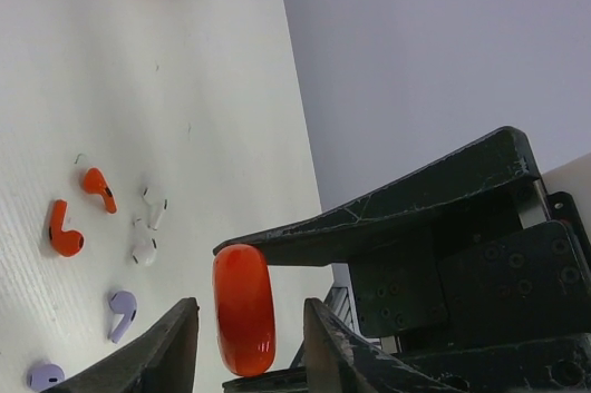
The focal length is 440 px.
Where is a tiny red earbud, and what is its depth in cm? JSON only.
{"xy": [94, 182], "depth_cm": 26.2}
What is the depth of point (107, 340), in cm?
27.2
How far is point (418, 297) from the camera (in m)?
0.187
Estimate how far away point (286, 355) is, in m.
0.541
